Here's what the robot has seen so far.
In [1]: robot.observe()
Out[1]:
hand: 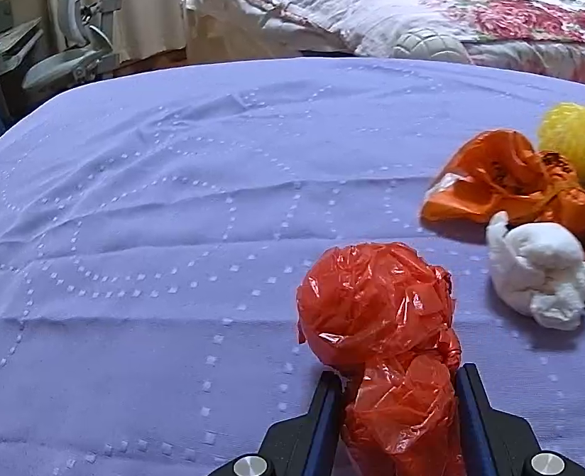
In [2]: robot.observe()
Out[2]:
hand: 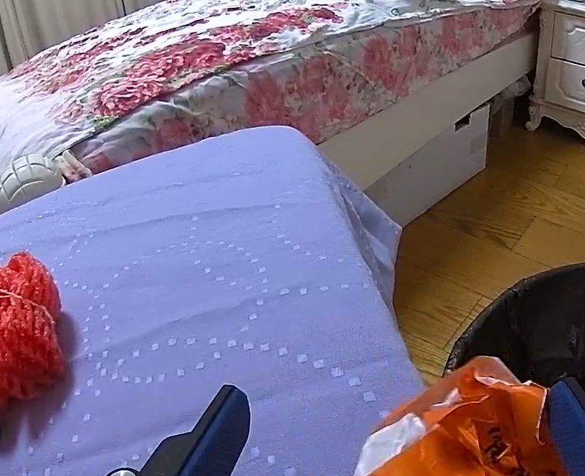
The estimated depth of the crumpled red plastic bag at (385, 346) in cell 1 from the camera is 10.2cm.
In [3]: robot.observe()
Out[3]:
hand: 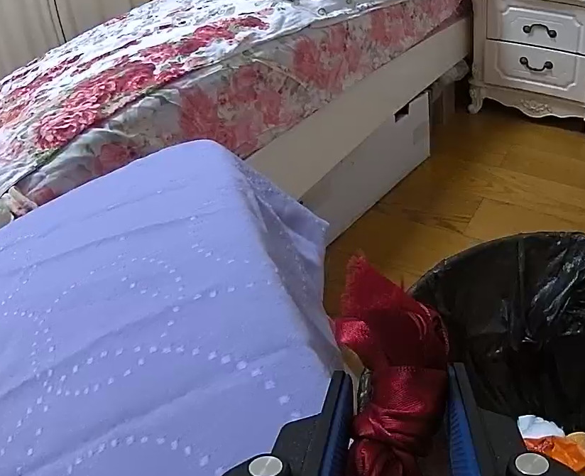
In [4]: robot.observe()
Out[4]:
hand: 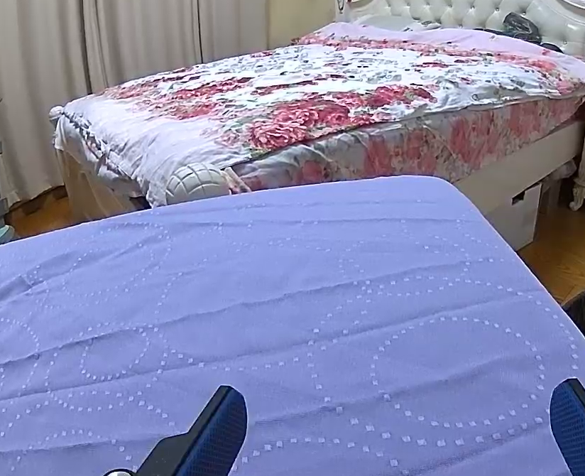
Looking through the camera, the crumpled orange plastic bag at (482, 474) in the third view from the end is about 10.1cm away.
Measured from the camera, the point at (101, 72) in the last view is 246.3cm away.
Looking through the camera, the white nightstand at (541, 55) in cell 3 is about 127.9cm away.
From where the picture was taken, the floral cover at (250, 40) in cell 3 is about 72.6cm away.
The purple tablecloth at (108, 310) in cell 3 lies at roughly 21.6cm from the camera.
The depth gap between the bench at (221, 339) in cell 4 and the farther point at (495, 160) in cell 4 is 81.8cm.
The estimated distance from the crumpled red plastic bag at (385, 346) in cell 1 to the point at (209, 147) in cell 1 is 22.2cm.
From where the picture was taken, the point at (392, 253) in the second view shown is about 35.7cm away.
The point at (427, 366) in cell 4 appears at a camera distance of 23.5cm.
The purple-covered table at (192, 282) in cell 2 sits 21.2cm from the camera.
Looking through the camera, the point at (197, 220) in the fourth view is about 44.9cm away.
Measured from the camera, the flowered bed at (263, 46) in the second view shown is 65.0cm away.
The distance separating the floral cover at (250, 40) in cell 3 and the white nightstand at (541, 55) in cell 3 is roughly 113.6cm.
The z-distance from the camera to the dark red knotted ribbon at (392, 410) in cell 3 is 9.7cm.
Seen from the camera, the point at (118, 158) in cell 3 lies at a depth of 57.4cm.
